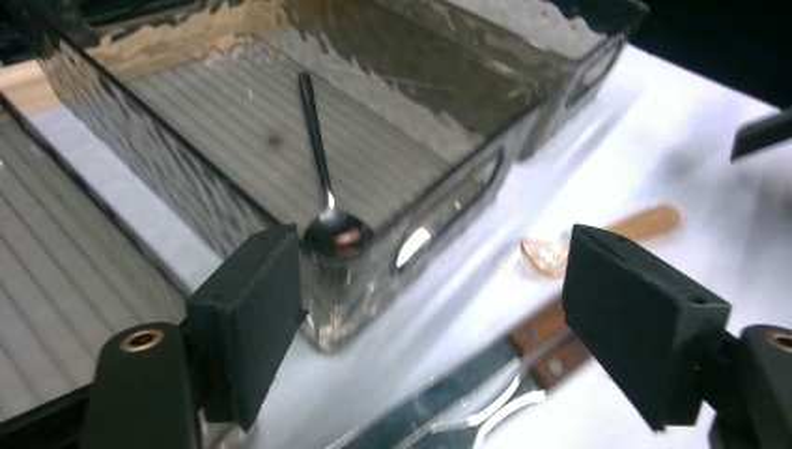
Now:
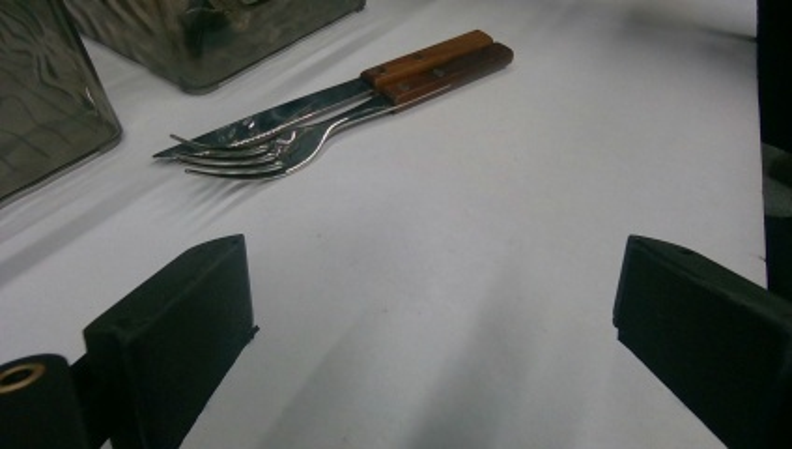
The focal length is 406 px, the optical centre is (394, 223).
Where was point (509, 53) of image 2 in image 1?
hidden
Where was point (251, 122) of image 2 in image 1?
[394, 420]
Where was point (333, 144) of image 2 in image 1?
out of view
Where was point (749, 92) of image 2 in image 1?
out of view
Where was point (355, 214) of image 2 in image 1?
out of view
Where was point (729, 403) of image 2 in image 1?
on the gripper
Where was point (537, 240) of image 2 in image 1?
out of view
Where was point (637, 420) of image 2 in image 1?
out of view
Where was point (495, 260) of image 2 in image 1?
out of view
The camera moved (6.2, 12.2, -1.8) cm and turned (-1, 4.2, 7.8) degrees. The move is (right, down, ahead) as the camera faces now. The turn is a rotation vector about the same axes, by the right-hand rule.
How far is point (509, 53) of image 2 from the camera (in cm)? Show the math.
In image 1: hidden, so can't triangulate
Depth ≈ 24.4 cm
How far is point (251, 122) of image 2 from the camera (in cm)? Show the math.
In image 1: (394, 420)
Lens distortion: small
With the camera's turn undone = (394, 420) rotated by (1, -4.2, -7.8) degrees = (390, 412)
Parallax in y = 412 − 122 = 290 px
Pixels from centre = 412 − 223 = 189 px
Depth = (focal length × move down − pixels from centre × move ahead) ÷ parallax = (406 × 12.2 − 189 × (-1.8)) ÷ 290 = (4953.2 − (-340.2)) ÷ 290 = 5293.4 ÷ 290 = 18.3 cm
